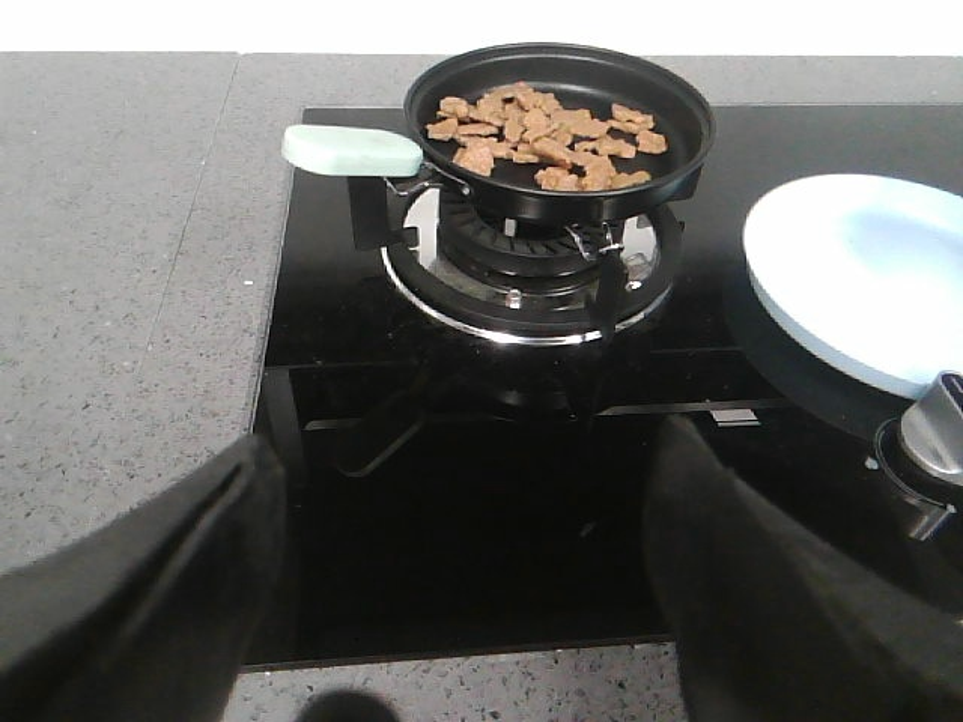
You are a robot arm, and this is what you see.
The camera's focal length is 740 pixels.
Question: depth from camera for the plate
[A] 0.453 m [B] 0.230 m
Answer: A

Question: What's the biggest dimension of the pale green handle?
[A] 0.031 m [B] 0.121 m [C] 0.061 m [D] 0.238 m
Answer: C

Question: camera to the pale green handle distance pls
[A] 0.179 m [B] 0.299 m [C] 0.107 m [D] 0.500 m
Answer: B

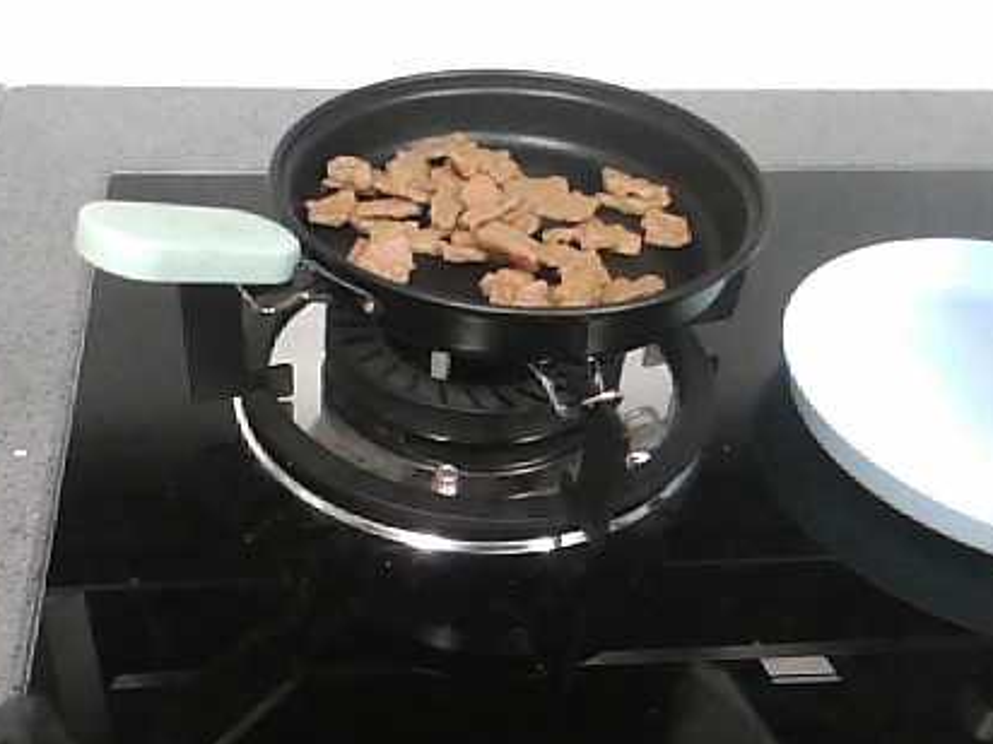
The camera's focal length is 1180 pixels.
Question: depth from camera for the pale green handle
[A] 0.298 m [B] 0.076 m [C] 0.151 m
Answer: A

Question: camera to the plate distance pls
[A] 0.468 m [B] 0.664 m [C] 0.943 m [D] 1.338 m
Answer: A

